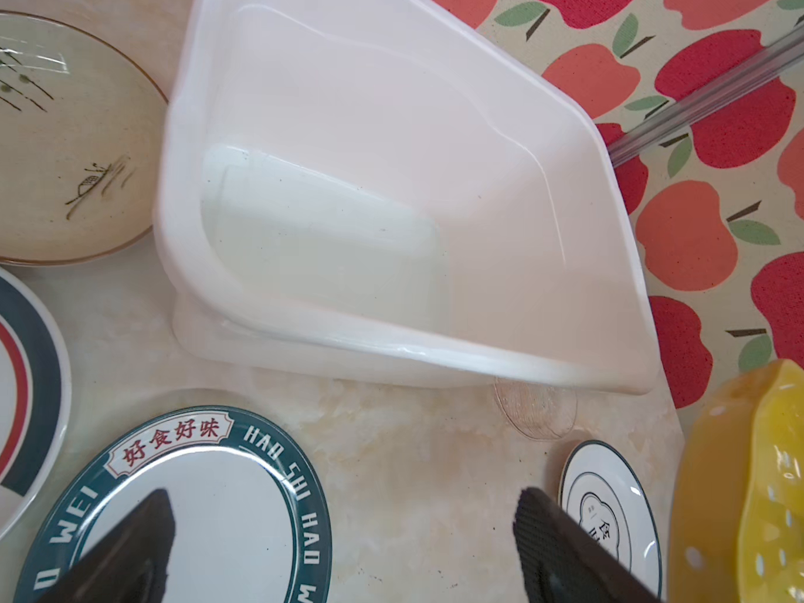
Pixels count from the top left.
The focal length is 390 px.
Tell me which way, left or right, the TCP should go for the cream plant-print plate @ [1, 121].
Going by the photo, left.
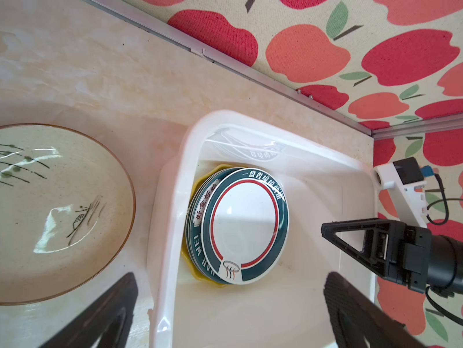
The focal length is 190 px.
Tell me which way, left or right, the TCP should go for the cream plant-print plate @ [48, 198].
Going by the photo, left.
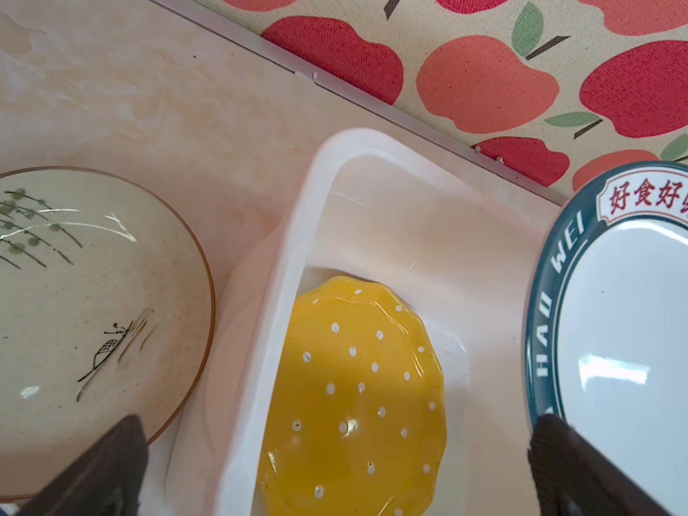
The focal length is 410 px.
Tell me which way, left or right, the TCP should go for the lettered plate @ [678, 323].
Going by the photo, right.
